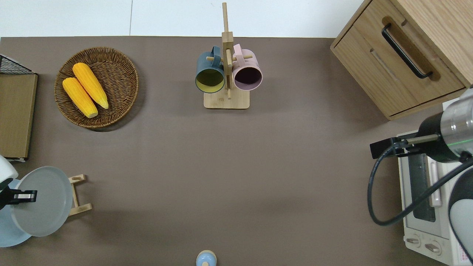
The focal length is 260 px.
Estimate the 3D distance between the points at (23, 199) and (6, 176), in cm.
16.8
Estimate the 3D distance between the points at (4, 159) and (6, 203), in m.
0.11
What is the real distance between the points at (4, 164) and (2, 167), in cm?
0.7
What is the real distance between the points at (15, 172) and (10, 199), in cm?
9.5
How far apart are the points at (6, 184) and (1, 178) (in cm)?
1.8
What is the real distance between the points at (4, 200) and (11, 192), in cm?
2.2
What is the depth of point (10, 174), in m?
0.49
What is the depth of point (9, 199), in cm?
54.6
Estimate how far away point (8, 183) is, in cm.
49.9
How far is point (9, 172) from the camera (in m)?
0.49
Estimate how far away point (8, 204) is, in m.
0.57
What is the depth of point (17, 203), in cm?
59.4
